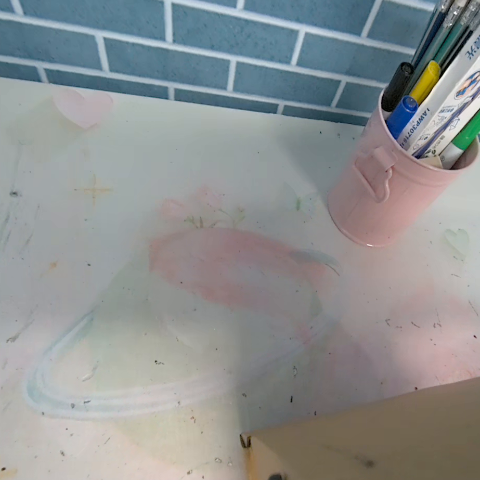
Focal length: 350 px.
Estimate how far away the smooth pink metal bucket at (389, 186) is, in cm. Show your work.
Actual span ≈ 8.2 cm
Edge pixels: (353, 157), (433, 200)
Apparent span = √((433 - 353)² + (200 - 157)²) = 91 px
Depth = focal length × actual span / apparent span = 350 × 8.2 / 91 = 31.5 cm
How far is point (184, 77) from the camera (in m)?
0.383
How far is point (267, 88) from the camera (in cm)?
40.4
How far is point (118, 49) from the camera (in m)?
0.349
